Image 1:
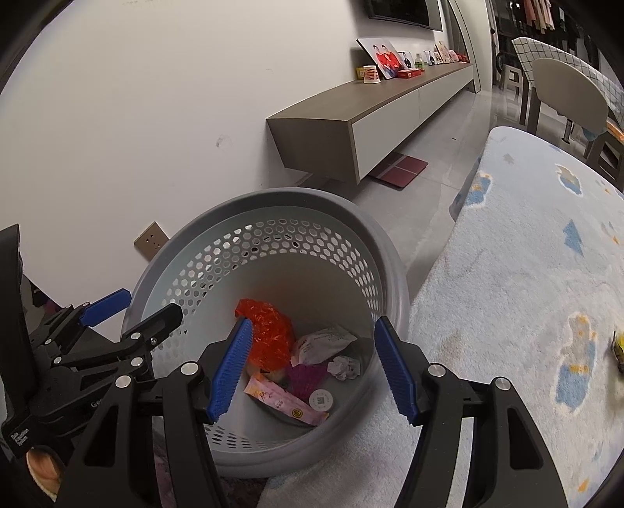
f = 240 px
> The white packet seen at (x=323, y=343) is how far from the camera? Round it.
approx. 36 cm
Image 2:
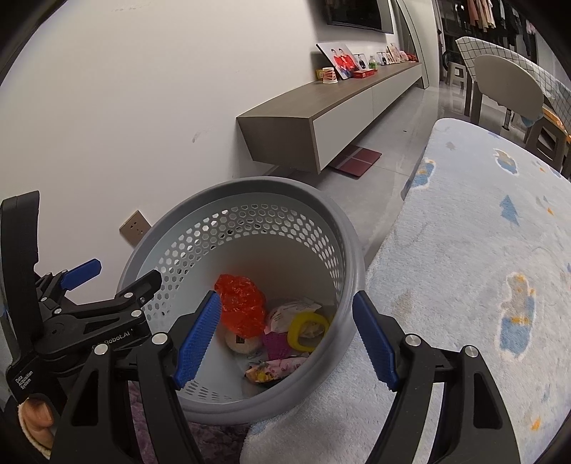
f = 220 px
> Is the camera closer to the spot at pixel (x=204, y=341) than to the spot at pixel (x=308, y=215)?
yes
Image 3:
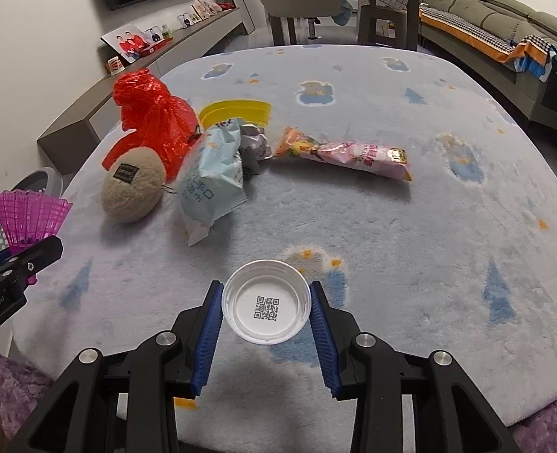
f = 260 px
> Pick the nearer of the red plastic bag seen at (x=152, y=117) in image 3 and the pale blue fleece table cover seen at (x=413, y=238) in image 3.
the pale blue fleece table cover
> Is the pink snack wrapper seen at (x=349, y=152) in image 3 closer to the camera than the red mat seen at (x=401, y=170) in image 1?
yes
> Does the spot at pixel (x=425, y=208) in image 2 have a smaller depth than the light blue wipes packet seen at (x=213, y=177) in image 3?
no
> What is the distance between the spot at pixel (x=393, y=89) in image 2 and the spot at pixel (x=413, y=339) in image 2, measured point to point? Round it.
approx. 151 cm
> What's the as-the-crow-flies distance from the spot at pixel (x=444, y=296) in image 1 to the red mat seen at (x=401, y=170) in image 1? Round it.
approx. 97 cm
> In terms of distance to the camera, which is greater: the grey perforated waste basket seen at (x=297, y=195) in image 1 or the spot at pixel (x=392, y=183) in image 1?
the spot at pixel (x=392, y=183) in image 1
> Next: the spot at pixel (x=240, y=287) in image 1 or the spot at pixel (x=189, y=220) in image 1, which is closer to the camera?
the spot at pixel (x=240, y=287) in image 1
